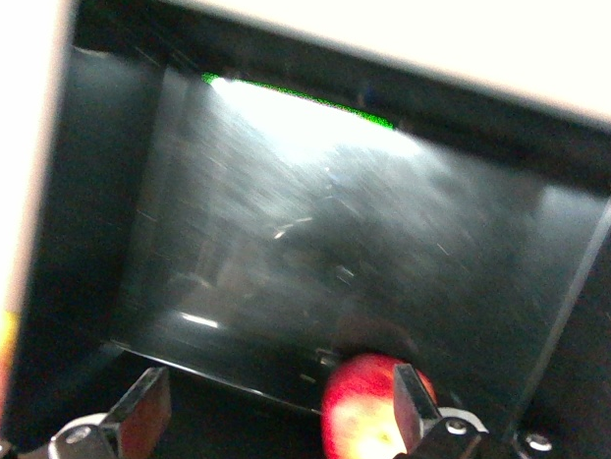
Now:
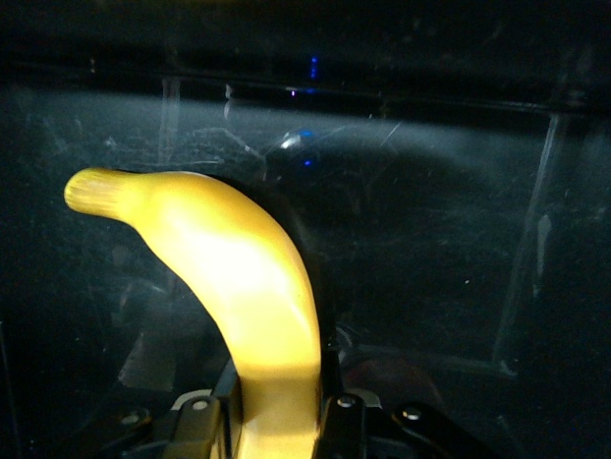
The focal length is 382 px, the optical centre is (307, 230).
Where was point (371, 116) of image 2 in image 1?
[399, 128]
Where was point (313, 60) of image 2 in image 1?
[372, 91]
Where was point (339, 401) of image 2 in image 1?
on the gripper
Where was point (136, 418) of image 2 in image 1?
on the gripper
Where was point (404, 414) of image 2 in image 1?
on the gripper
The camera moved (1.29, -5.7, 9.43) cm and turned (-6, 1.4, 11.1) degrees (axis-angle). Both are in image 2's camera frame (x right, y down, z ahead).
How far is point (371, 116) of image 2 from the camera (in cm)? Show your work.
In image 1: (399, 128)
Lens distortion: small
Without the rotation = (399, 128) rotated by (6, -1.4, -11.1) degrees = (366, 69)
Shift in y = 69 − 116 = -47 px
Pixels from centre = 69 − 230 = -161 px
Depth = (focal length × move down − pixels from centre × move ahead) ÷ shift = (382 × (-5.7) − (-161) × 9.43) ÷ (-47) = (-2177.4 − (-1518.23)) ÷ (-47) = -659.17 ÷ (-47) = 14.0 cm
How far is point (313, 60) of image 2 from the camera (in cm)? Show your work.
In image 1: (372, 91)
Lens distortion: small
Without the rotation = (372, 91) rotated by (6, -1.4, -11.1) degrees = (332, 35)
Shift in y = 35 − 60 = -25 px
Pixels from centre = 35 − 230 = -195 px
Depth = (focal length × move down − pixels from centre × move ahead) ÷ shift = (382 × (-5.7) − (-195) × 9.43) ÷ (-25) = (-2177.4 − (-1838.85)) ÷ (-25) = -338.55 ÷ (-25) = 13.5 cm
